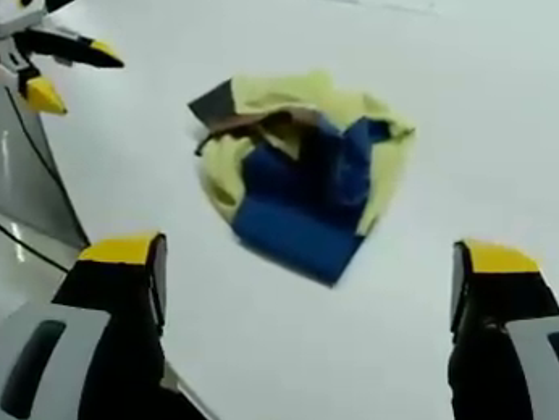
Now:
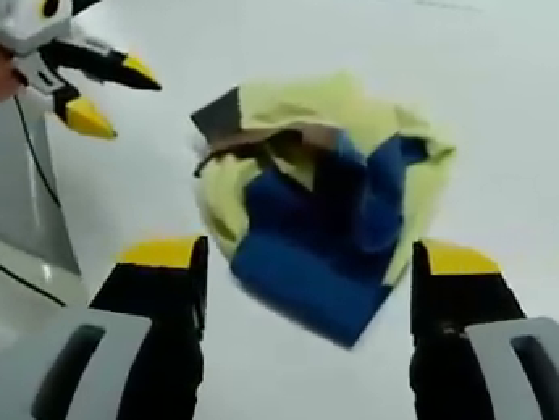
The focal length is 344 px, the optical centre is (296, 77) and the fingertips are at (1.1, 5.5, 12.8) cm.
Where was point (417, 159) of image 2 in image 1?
[381, 138]
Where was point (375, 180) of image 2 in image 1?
[348, 151]
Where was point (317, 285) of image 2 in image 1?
[302, 236]
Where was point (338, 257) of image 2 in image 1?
[319, 213]
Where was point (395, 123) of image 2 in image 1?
[362, 108]
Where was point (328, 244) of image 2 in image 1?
[311, 203]
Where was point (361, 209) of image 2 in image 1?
[337, 175]
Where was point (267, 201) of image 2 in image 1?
[260, 170]
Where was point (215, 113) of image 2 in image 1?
[211, 102]
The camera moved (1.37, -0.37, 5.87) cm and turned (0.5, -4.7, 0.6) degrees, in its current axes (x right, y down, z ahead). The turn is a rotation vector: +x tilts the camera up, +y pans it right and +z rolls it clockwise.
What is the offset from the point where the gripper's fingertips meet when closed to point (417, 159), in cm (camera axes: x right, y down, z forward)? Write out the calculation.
Same point in image 1: (381, 138)
Lens distortion: too large to triangulate
Depth by eye ~ 25.2 cm
Right of the camera ~ 9.4 cm
Down from the camera ~ 6.4 cm
Offset = (right, down, depth) - fingertips = (9.4, 6.4, 25.2) - (1.1, 5.5, 12.8) = (8.3, 0.9, 12.4) cm
Between the fingers? no
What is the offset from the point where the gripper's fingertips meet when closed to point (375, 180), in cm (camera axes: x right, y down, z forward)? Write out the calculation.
Same point in image 1: (348, 151)
Lens distortion: too large to triangulate
Depth by eye ~ 20.8 cm
Right of the camera ~ 5.0 cm
Down from the camera ~ 6.5 cm
Offset = (right, down, depth) - fingertips = (5.0, 6.5, 20.8) - (1.1, 5.5, 12.8) = (3.9, 1.0, 8.0) cm
Between the fingers? no
